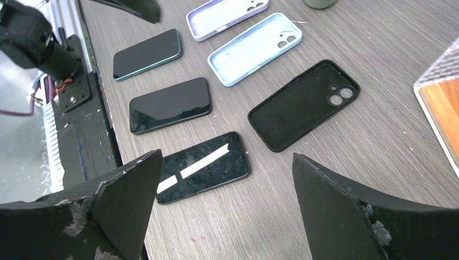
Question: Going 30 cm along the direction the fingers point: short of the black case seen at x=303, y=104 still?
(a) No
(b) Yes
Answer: a

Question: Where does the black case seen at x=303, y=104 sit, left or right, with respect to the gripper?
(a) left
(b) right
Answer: b

